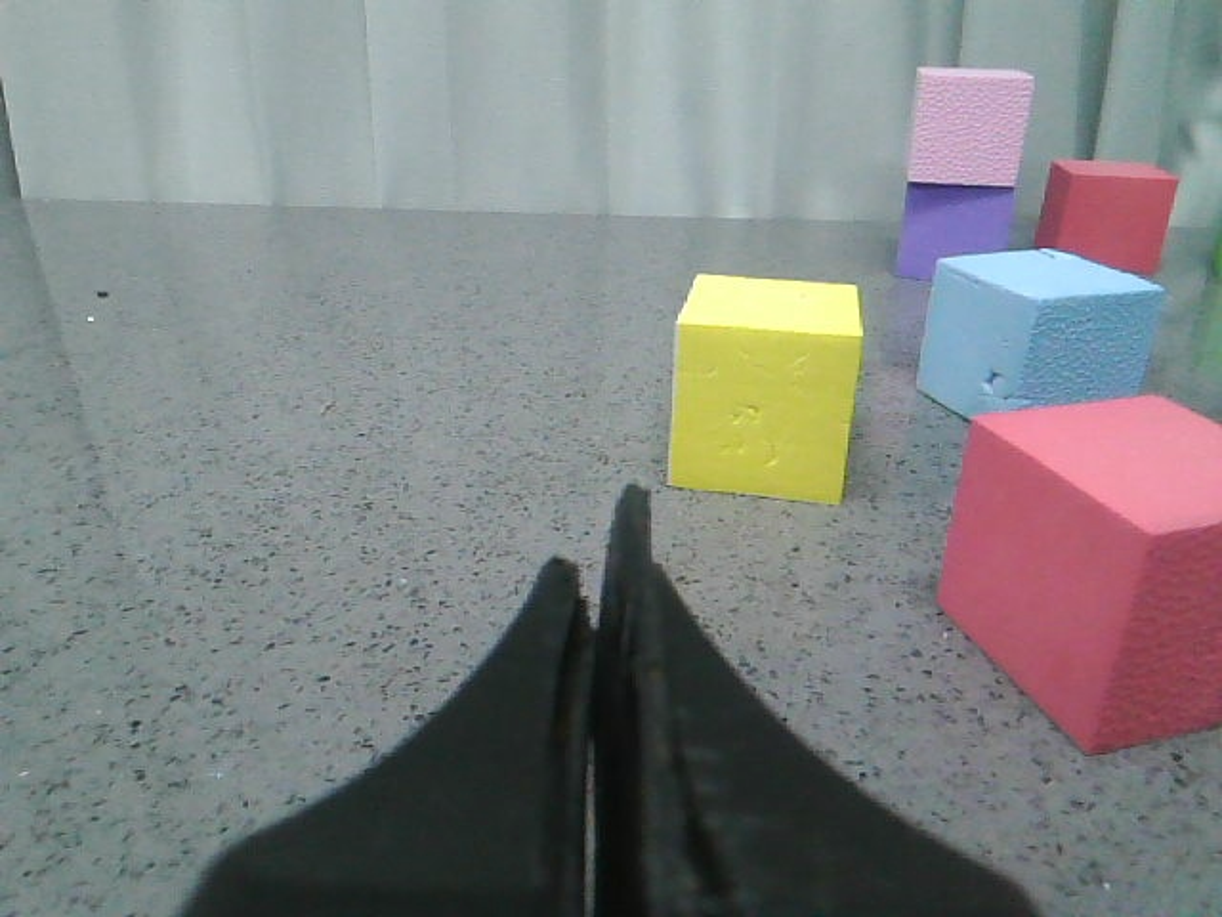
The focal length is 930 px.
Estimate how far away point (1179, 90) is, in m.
0.708
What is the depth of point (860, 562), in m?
0.288
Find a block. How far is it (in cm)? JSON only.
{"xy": [766, 348], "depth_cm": 30.3}
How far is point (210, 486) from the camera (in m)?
0.328
